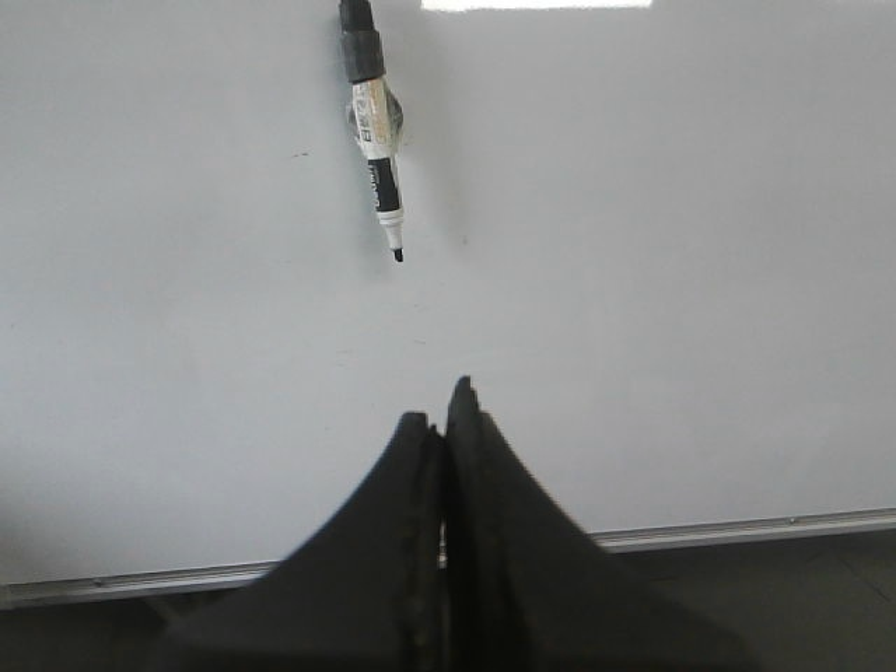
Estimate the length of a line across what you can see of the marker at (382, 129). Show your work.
True span ≈ 2.7 cm
Edges: (354, 132), (402, 127)
Span in pixels = √((402 − 354)² + (132 − 127)²) = 48 px
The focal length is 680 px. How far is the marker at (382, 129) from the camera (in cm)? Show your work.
Distance from the camera = focal length × true span ÷ span in pixels = 680 × 2.7 ÷ 48 = 38.3 cm
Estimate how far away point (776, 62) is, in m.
0.386
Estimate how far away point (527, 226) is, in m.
0.407
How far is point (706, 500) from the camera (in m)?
0.488
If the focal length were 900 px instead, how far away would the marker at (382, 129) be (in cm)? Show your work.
Distance from the camera = focal length × true span ÷ span in pixels = 900 × 2.7 ÷ 48 = 50.6 cm
